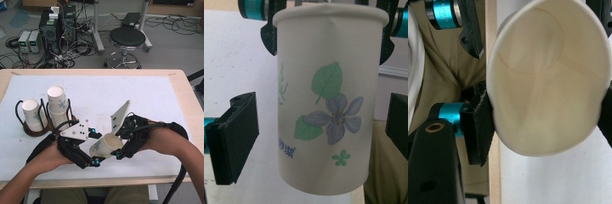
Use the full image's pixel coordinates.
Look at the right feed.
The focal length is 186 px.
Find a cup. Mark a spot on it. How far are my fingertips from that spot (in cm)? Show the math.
Where the fingertips would meet: pixel (545, 112), depth: about 11.2 cm
Cup: pixel (548, 80), depth: about 12.8 cm
Forward = object depth - fingertip depth = 12.8 - 11.2 = 1.6 cm
Right of the fingertips: about 0.3 cm
Down from the fingertips: about -2.1 cm
Straight-line distance = sqrt(forward^2 + right^2 + down^2) = sqrt(1.6^2 + 0.3^2 + (-2.1)^2) = 2.7 cm
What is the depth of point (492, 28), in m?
0.259
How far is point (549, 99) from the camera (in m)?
0.119
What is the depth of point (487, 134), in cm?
8.5
